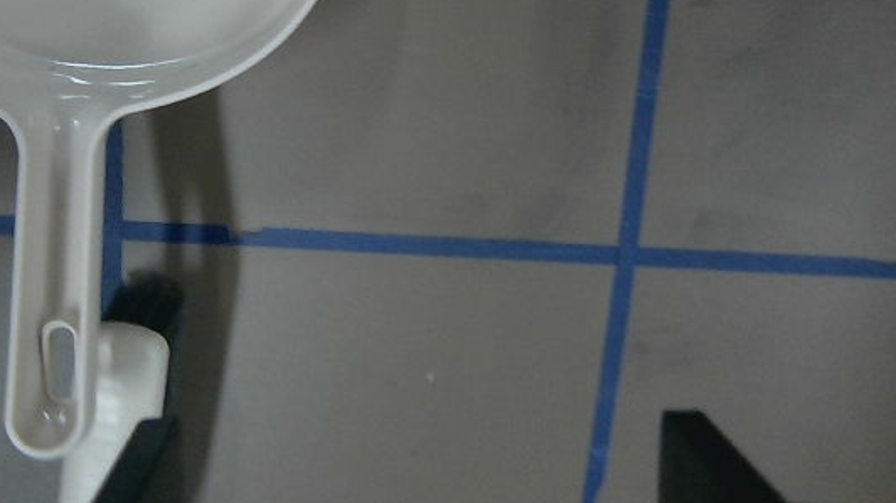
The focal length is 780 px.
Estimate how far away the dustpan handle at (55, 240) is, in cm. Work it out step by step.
Actual span ≈ 12.6 cm
Edge pixels: (47, 458), (61, 115)
Apparent span = sqrt((61 - 47)^2 + (458 - 115)^2) = 343 px
Depth = focal length * actual span / apparent span = 780 * 12.6 / 343 = 28.7 cm
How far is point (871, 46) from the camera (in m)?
0.35
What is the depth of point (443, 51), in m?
0.35
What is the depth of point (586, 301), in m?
0.38
